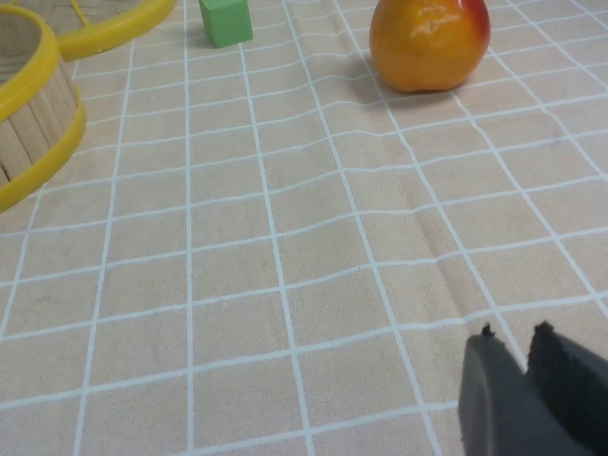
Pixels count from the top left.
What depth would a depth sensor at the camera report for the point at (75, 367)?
26.9 centimetres.

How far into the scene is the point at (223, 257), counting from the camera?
31.4 centimetres.

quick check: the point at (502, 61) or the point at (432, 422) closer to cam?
The point at (432, 422).

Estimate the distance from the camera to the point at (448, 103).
40.4 centimetres.

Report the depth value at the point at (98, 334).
28.2 centimetres.

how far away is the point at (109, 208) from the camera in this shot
35.4 centimetres.

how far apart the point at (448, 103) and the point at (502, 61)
7.1 centimetres.

